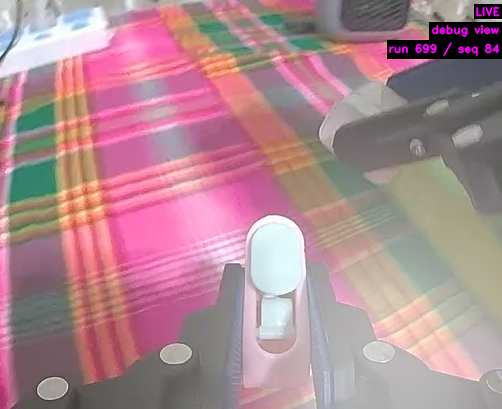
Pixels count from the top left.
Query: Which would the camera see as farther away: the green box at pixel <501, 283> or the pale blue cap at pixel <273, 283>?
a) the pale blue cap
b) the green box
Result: b
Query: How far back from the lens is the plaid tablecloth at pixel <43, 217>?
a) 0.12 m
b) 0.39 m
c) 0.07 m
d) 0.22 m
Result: d
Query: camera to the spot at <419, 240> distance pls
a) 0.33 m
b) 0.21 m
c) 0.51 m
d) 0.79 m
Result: b
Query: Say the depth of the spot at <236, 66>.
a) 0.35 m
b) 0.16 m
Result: a
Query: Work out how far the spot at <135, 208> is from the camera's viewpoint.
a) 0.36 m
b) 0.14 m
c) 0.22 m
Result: c
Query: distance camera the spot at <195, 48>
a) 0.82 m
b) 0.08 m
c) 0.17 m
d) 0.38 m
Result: d
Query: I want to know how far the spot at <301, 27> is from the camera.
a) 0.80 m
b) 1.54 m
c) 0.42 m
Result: c
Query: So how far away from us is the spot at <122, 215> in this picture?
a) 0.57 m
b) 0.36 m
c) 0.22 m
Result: c
